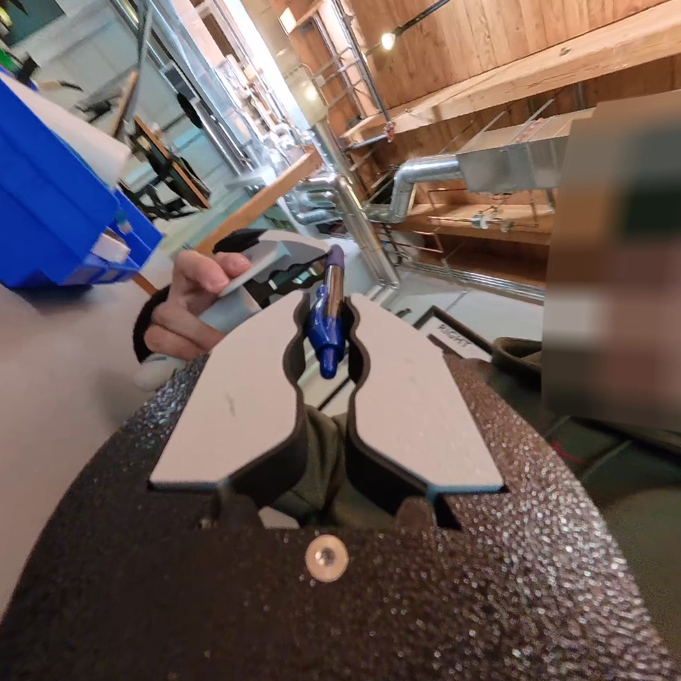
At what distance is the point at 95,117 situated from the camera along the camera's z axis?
2279mm

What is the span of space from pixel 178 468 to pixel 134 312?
483mm

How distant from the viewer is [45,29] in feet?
13.928

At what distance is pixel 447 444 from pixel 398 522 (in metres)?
0.020

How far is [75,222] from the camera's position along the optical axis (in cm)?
23.8

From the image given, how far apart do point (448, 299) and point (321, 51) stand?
316.0 centimetres

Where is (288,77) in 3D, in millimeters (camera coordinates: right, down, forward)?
(-509, -2593, 3198)

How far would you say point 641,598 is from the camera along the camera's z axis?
0.251m

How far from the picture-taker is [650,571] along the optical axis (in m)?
0.261

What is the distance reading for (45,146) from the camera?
0.728 feet

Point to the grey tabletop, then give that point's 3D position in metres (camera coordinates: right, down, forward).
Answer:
(12, 380), at (-0.176, 0.021, 0.178)

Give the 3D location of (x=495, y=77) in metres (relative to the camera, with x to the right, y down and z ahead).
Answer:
(1.100, -1.876, 2.362)

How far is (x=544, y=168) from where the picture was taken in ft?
6.470

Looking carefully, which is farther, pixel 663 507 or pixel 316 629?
pixel 663 507

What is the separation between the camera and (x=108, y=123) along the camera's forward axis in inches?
174.10

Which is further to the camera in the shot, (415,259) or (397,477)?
(415,259)

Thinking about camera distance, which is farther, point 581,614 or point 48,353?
point 48,353

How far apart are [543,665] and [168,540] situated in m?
0.051
